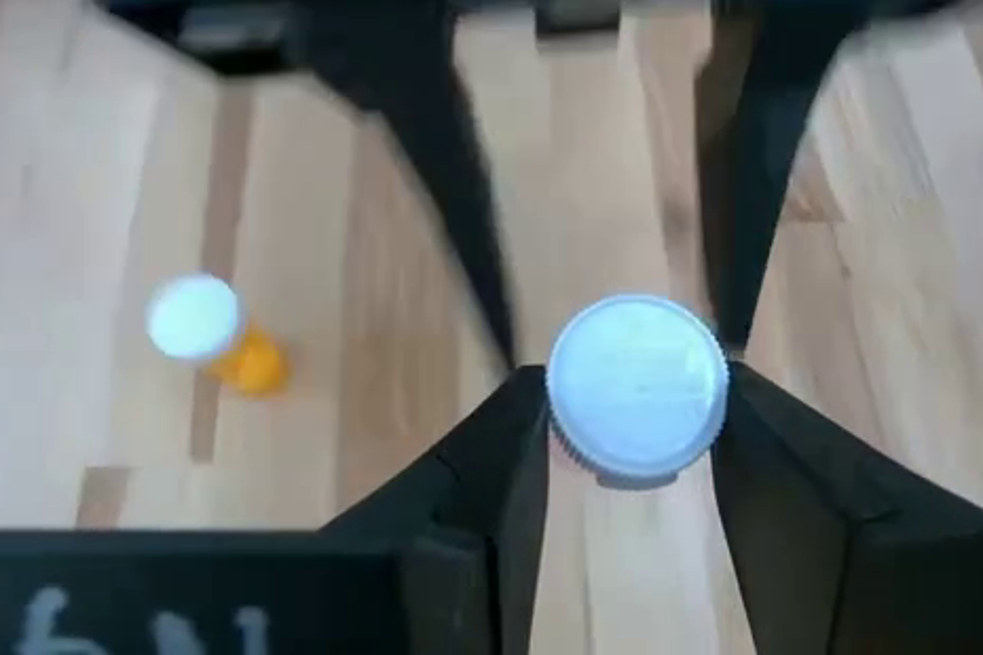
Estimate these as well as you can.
Across, is the bottle bigger than 1.2 cm? Reply YES or NO. Answer: YES
How far away does the bottle sit from the point where this was shot (cm)? Leave out the unit. Answer: 9.6
